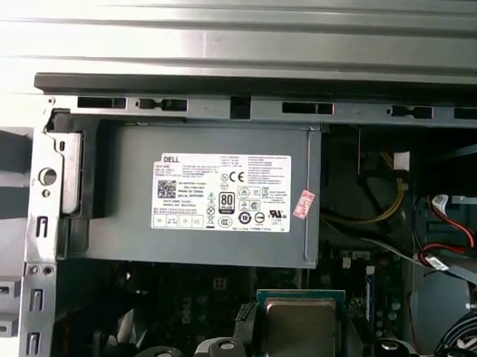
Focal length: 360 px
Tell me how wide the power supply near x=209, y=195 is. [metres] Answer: 0.08 m.
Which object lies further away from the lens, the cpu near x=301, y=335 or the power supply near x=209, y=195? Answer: The power supply.
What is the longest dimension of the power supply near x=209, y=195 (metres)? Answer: 0.12 m.
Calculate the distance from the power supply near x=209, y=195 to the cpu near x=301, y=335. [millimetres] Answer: 90 mm.
